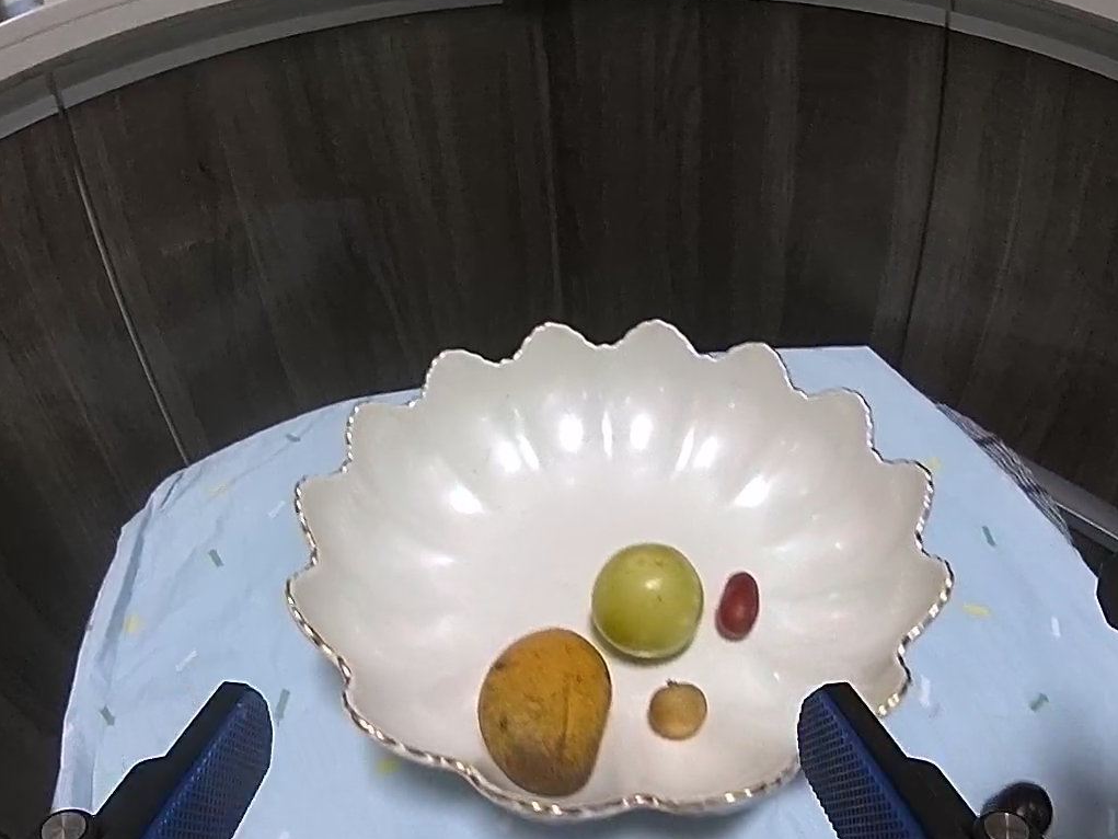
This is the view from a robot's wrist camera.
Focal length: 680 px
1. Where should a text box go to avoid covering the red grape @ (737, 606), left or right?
left
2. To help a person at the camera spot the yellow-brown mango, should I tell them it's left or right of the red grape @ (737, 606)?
left
